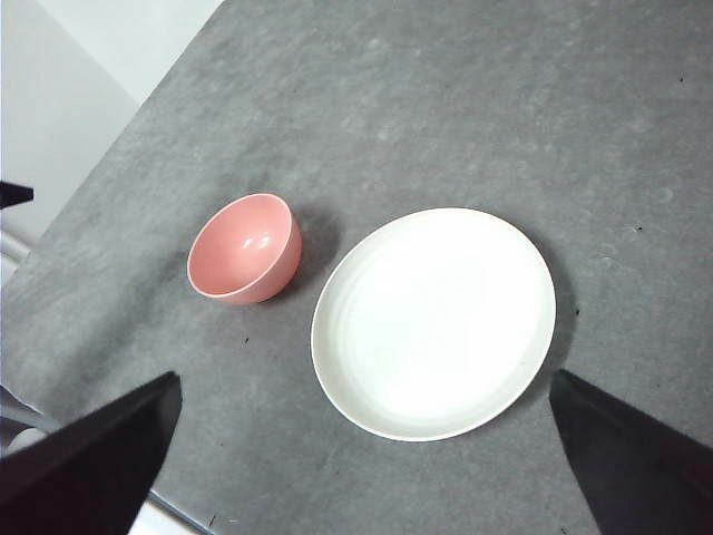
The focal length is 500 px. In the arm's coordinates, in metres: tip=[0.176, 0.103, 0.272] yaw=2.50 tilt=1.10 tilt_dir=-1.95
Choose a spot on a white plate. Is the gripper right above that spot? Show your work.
White plate: at (435, 320)
Going straight down, the gripper lands: below the picture
Gap right in the picture ≈ -0.054 m
Gap up in the picture ≈ 0.168 m
Picture right, in the arm's axes = (cos(yaw), sin(yaw)) = (cos(2.50), sin(2.50)) = (-0.801, 0.598)
Picture up, in the arm's axes = (-sin(yaw), cos(yaw)) = (-0.598, -0.801)
Move = gap right · picture right + gap up · picture up = -0.054 · (-0.801, 0.598) + 0.168 · (-0.598, -0.801) = (-0.057, -0.167) m
New position = tip + move = (0.176, 0.103) + (-0.057, -0.167) = (0.119, -0.064) m
Length of the move = √((-0.057)² + (-0.167)²) = 0.176 m
Lined up (within 0.02 m)? 0.176 ≥ 0.02, so no
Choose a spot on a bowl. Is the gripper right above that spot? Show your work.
Bowl: at (243, 256)
Going straight down, the gripper lands: below the picture
Gap right in the picture ≈ -0.256 m
Gap up in the picture ≈ 0.291 m
Picture right, in the arm's axes = (cos(yaw), sin(yaw)) = (cos(2.50), sin(2.50)) = (-0.801, 0.598)
Picture up, in the arm's axes = (-sin(yaw), cos(yaw)) = (-0.598, -0.801)
Move = gap right · picture right + gap up · picture up = -0.256 · (-0.801, 0.598) + 0.291 · (-0.598, -0.801) = (0.031, -0.386) m
New position = tip + move = (0.176, 0.103) + (0.031, -0.386) = (0.207, -0.283) m
Length of the move = √(0.031² + (-0.386)²) = 0.387 m
Lined up (within 0.02 m)? 0.387 ≥ 0.02, so no
